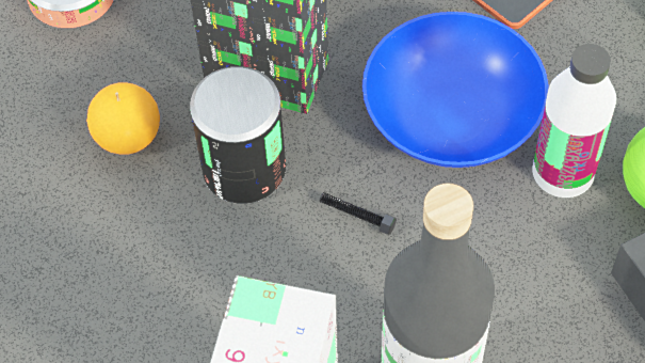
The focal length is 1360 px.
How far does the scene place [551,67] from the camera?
1252 mm

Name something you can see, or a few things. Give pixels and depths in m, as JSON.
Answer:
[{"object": "bolt", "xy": [360, 212], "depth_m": 1.166}, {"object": "box", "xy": [276, 357], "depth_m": 0.889}]

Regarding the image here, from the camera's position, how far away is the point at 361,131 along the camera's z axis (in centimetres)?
122.1

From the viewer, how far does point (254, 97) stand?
1110 mm

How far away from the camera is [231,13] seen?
113.4cm

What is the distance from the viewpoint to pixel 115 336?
1126 mm

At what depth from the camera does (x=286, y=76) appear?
1.19 metres

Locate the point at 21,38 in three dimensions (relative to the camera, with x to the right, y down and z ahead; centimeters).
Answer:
(-28.4, -13.5, 128.3)

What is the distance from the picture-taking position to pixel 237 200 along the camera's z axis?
1176mm

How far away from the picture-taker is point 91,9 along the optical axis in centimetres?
127.0

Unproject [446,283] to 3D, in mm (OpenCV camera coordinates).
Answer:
(81, 66, 888)
